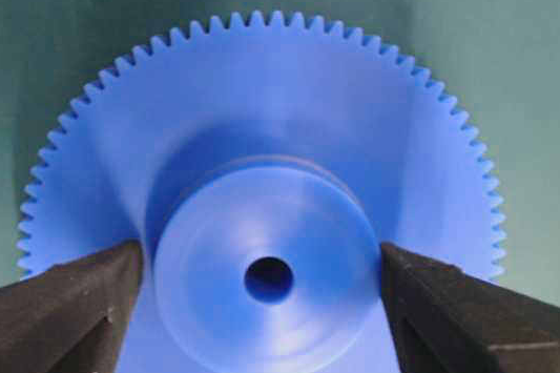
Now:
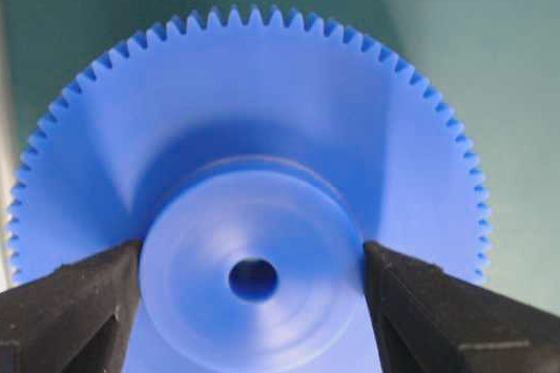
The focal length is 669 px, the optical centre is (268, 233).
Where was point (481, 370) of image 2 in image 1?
on the gripper
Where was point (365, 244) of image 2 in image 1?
moved
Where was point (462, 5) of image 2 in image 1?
[514, 92]
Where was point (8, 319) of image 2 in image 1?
on the gripper
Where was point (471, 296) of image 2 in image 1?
on the gripper
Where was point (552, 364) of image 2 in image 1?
on the gripper
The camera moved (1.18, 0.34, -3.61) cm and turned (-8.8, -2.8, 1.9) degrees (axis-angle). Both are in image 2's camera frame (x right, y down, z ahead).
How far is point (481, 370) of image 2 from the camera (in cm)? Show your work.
Same point in image 1: it moves with the camera, so can't triangulate
Depth by eye ≈ 9.1 cm
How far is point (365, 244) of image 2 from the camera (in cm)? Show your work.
Same point in image 1: it moved, so can't triangulate
Depth by eye ≈ 16.1 cm
